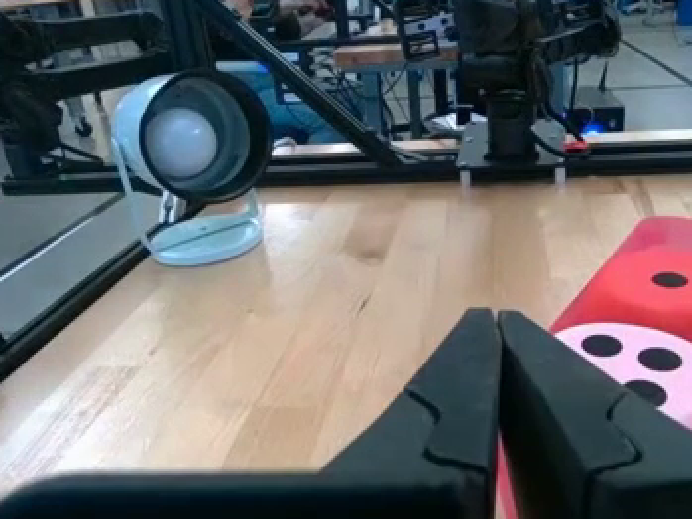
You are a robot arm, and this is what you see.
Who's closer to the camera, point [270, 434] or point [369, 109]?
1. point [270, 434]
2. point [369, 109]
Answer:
1
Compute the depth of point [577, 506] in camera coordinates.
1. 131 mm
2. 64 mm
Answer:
2
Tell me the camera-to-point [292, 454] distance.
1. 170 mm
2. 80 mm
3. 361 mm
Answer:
3
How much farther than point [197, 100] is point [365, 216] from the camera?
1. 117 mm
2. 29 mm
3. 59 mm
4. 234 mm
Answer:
1
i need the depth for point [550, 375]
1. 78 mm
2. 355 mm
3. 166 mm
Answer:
1
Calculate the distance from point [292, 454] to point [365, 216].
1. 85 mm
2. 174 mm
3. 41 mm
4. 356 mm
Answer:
4
